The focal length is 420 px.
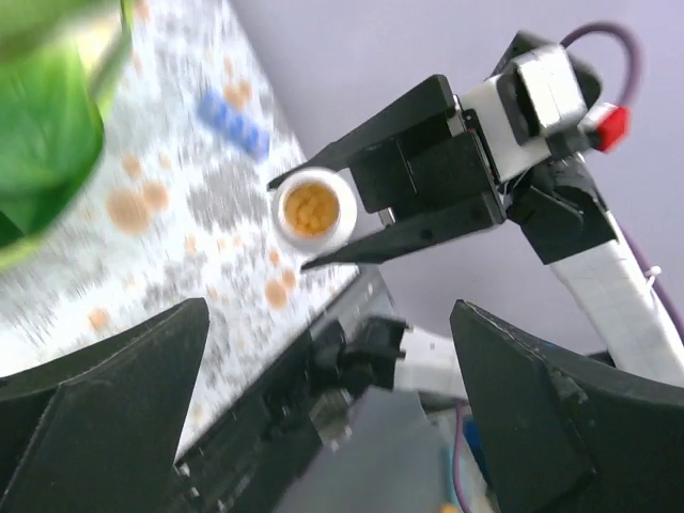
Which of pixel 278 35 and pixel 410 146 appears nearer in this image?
pixel 410 146

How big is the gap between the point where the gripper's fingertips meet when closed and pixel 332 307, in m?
0.531

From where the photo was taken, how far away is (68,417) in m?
0.072

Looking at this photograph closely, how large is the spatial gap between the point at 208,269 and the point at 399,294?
0.435 m

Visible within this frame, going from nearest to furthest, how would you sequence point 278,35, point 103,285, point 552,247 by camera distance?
point 552,247 < point 103,285 < point 278,35

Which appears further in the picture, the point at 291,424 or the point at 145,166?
the point at 291,424

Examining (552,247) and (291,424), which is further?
(291,424)

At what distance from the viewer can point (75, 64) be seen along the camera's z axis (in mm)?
310

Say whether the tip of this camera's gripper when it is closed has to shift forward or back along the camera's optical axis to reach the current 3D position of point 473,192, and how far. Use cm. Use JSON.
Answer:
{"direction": "forward", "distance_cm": 11.1}

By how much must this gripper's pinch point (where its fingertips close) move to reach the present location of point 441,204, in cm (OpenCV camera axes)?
(7.3, -5.5, 12.8)

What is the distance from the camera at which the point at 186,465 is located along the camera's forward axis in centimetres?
41.0

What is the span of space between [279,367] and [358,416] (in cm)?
18.7

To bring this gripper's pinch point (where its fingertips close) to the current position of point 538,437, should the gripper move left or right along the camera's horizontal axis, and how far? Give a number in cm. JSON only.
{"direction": "right", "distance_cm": 4.5}

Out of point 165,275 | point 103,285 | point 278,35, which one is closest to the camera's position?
point 103,285

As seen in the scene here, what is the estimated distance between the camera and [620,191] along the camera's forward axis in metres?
0.590

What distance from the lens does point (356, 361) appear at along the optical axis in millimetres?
510

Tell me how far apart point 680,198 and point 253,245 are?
1.919ft

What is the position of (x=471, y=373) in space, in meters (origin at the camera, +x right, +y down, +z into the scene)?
(0.043, 0.035, 0.130)

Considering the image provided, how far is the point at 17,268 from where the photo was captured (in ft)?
1.118

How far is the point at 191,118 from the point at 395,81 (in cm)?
32.7

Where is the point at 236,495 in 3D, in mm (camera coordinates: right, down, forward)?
(-102, 248, 439)

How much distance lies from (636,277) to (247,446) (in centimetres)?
41.9

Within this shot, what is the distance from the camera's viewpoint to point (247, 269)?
0.552m

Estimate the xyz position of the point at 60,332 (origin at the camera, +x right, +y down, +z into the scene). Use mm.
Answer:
(-232, 62, 352)

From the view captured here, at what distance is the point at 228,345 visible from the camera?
1.607ft

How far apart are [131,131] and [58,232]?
154 millimetres

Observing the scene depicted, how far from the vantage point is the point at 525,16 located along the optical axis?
1.866 ft
